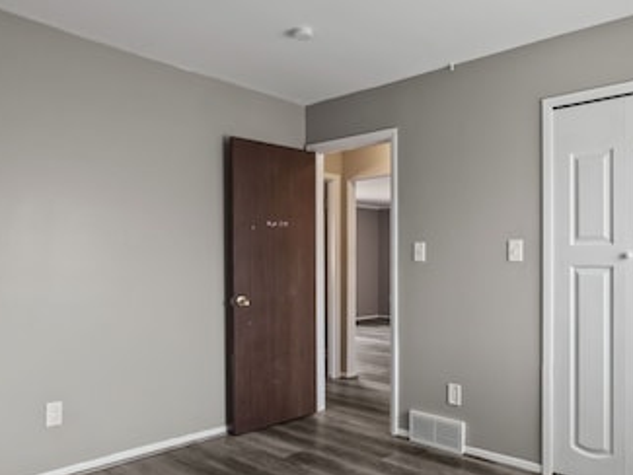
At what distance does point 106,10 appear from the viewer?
2958 millimetres

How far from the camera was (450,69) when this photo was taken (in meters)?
3.47

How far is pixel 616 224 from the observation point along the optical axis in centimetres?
270

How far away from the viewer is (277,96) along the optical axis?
4.26 metres

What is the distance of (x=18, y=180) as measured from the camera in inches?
119

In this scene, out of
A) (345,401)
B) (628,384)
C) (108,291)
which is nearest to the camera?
(628,384)

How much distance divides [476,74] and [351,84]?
0.95 m

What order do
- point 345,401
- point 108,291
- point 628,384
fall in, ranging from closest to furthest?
point 628,384, point 108,291, point 345,401

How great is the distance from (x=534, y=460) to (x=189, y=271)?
2.43 metres

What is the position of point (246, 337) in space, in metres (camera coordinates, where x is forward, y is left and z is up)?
(3.85, 0.48, -0.71)

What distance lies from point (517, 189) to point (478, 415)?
1.38m

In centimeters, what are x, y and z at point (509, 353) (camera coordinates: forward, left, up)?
(310, -114, -68)

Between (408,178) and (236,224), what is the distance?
1210 mm

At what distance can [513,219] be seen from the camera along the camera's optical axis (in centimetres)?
311

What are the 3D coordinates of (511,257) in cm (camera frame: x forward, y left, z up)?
(310, -114, -12)

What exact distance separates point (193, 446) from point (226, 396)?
43 cm

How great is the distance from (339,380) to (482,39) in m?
3.57

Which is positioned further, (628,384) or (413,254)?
(413,254)

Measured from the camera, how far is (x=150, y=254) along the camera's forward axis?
3519 mm

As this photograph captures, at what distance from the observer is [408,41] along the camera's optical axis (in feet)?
10.4

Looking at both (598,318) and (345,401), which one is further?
(345,401)

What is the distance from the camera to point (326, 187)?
552 centimetres
